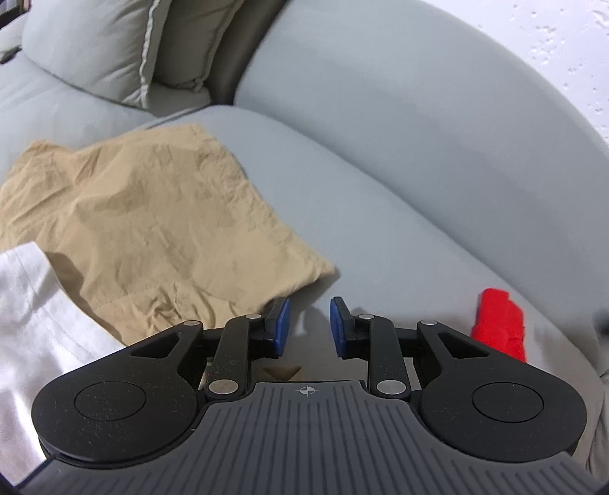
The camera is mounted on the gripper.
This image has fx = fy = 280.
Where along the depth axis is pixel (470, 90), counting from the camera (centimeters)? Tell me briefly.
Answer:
The depth of pixel (470, 90) is 28.1 cm.
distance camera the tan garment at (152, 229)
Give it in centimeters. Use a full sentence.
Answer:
In this image, the depth of the tan garment at (152, 229) is roughly 17.1 cm.
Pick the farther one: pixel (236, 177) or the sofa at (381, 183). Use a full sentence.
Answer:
Comparing how far pixel (236, 177) and the sofa at (381, 183) are from the camera, the farther is the sofa at (381, 183).
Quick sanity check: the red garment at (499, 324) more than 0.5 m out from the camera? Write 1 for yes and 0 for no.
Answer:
0
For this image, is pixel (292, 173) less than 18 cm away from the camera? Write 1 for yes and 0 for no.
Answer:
0
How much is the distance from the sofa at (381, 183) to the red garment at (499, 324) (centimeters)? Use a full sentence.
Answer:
From the sofa at (381, 183) to the red garment at (499, 324) it is 22.9 cm.
